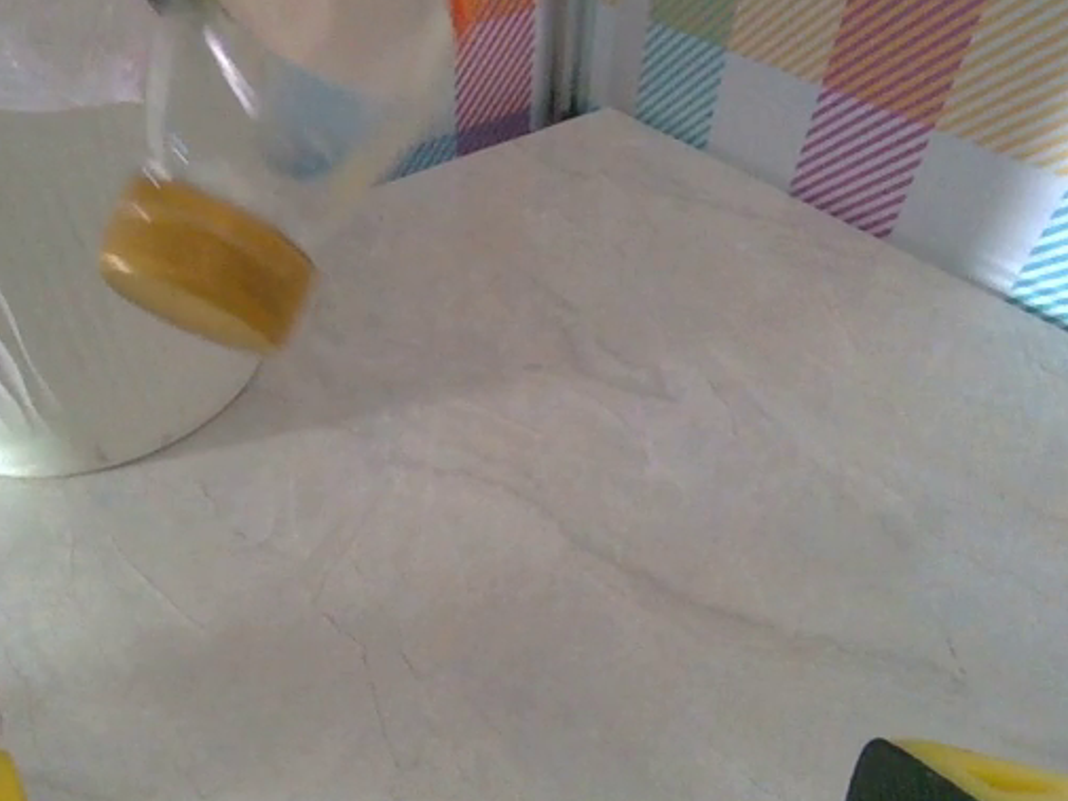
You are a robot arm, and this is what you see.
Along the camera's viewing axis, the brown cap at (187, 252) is 6.1 in out.
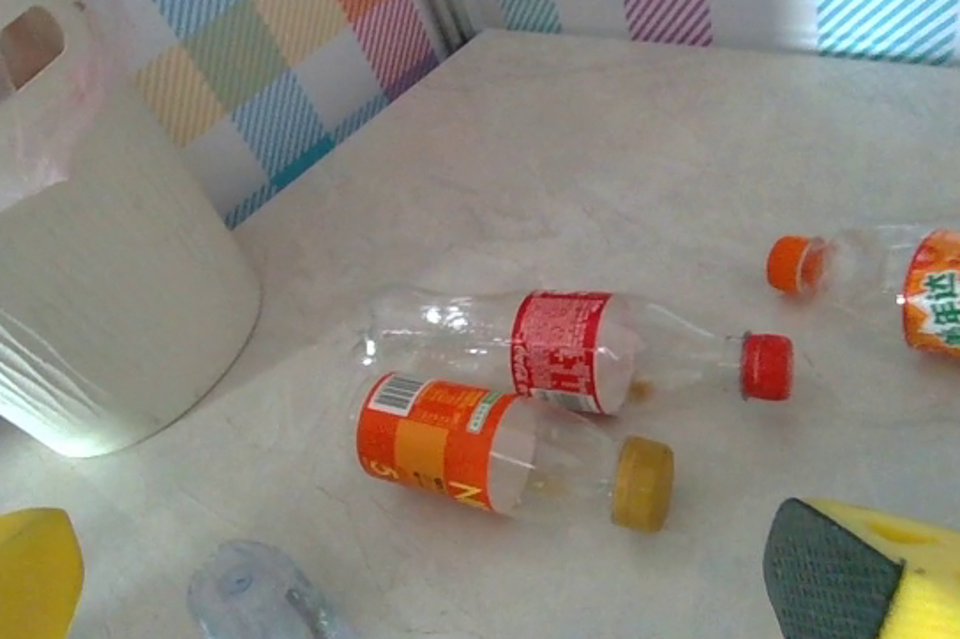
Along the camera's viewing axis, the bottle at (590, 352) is 13.1 in out.
